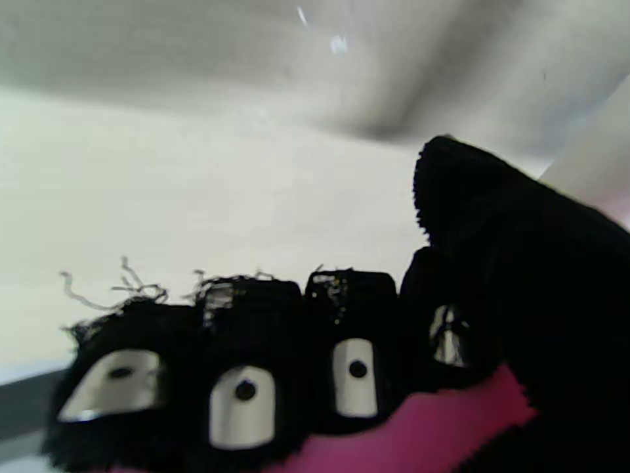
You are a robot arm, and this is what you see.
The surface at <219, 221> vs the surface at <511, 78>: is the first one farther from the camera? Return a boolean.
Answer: True
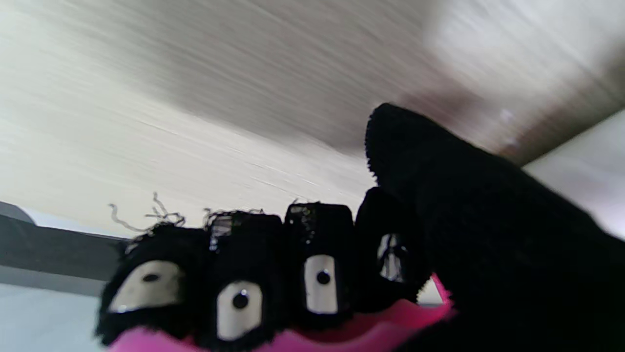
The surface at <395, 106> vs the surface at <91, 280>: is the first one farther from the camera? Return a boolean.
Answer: False
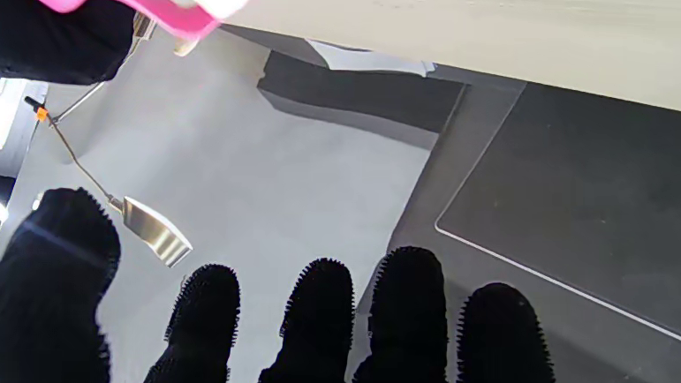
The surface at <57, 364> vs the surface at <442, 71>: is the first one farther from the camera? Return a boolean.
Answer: False
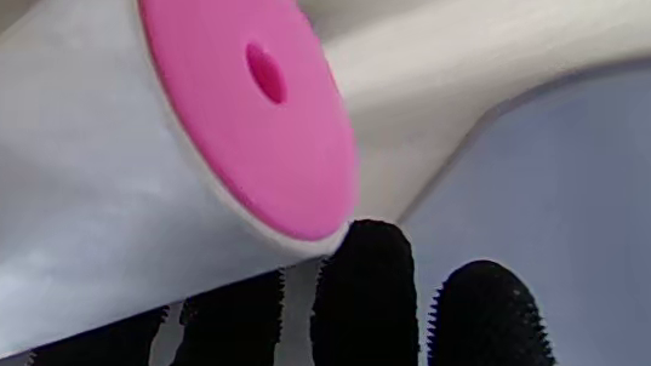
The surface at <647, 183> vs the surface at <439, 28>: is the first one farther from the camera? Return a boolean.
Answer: True
